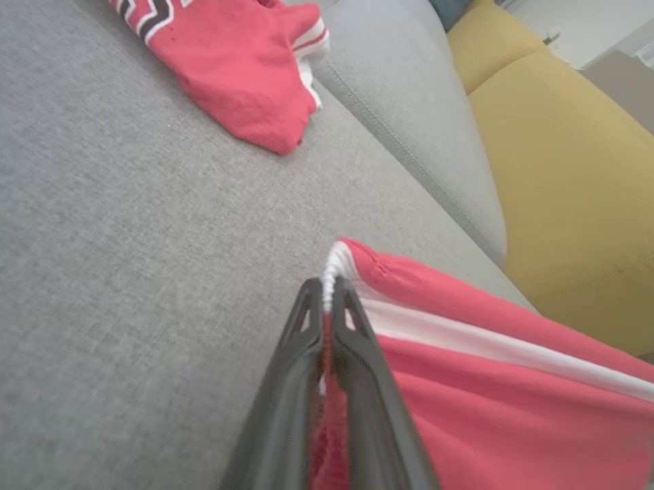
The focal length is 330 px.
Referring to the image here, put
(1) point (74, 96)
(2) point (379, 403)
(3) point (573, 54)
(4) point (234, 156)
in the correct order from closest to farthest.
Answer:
(2) point (379, 403) → (1) point (74, 96) → (4) point (234, 156) → (3) point (573, 54)

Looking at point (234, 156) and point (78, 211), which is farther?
point (234, 156)

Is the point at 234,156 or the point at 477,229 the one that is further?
the point at 477,229

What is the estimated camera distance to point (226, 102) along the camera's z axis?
0.173 m

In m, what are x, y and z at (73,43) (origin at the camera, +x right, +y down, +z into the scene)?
(-0.111, -0.088, 0.143)

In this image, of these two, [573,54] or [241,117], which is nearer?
[241,117]

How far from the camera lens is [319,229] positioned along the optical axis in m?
0.191

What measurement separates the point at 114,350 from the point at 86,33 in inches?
5.77

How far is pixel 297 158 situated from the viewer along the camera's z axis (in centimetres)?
21.2

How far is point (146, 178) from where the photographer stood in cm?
13.5

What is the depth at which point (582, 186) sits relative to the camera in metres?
0.698

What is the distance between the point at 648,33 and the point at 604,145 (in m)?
1.163

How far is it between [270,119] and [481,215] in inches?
21.16

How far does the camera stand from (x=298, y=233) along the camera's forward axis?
178mm

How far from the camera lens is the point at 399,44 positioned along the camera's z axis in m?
0.719

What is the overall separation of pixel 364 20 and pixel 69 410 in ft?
2.594

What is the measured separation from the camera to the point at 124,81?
0.151 m

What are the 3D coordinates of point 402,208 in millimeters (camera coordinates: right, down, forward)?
(64, -31, 285)

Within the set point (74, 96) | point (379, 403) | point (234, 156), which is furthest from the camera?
point (234, 156)

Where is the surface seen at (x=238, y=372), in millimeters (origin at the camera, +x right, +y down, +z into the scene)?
(-33, 48, 123)

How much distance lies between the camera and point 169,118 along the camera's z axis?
0.158 metres

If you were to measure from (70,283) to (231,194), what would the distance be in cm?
7.7

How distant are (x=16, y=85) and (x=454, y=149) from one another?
62.0 centimetres
